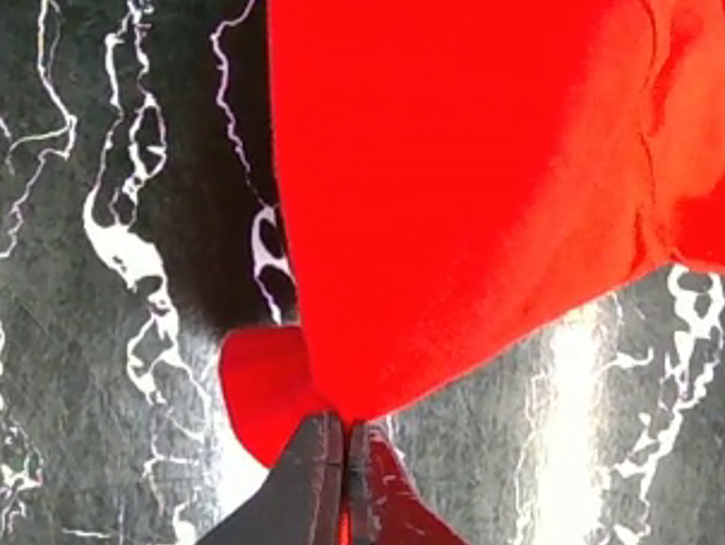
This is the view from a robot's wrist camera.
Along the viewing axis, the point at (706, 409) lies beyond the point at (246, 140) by 6cm.
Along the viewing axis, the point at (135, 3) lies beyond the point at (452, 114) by 5cm.
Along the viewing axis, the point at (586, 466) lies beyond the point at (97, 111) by 6cm.
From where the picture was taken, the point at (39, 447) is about 30cm away.
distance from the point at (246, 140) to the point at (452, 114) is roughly 9cm
